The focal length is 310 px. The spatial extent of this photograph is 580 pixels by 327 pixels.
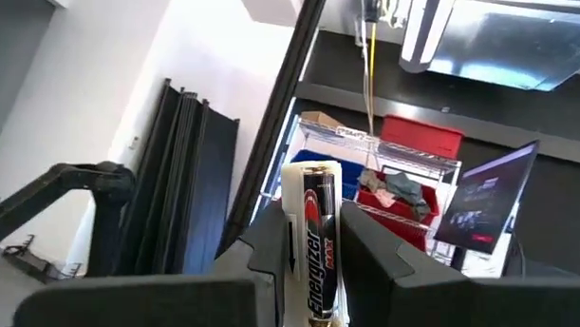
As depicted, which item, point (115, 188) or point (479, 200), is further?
point (479, 200)

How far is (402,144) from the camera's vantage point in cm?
231.3

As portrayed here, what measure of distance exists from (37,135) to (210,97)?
1503 millimetres

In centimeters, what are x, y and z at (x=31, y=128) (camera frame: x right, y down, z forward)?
(-213.3, -28.5, 250.2)

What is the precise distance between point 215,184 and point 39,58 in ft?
6.233

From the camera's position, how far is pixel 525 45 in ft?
7.749

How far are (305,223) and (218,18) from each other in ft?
11.486

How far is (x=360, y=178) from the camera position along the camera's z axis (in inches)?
89.05

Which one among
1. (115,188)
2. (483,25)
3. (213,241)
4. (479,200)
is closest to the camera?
(115,188)

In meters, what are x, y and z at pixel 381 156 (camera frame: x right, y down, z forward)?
(0.748, -0.058, 2.529)

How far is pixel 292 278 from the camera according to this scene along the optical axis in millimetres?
96

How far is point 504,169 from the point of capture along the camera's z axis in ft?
2.970

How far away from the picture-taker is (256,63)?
3.521m

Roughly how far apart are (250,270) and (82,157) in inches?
109.10

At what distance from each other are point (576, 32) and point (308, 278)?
300.9cm

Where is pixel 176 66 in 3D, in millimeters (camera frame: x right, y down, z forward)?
(-1014, -865, 2724)

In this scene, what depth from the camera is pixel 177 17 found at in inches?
105.23

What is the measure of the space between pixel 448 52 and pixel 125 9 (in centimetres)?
281.1

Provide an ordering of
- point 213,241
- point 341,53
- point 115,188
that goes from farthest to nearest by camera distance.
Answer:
point 341,53
point 213,241
point 115,188

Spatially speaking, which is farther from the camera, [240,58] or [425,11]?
[240,58]

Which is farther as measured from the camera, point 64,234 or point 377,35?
point 377,35

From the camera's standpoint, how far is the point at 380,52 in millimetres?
3473

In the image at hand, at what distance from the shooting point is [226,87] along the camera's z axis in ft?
11.283
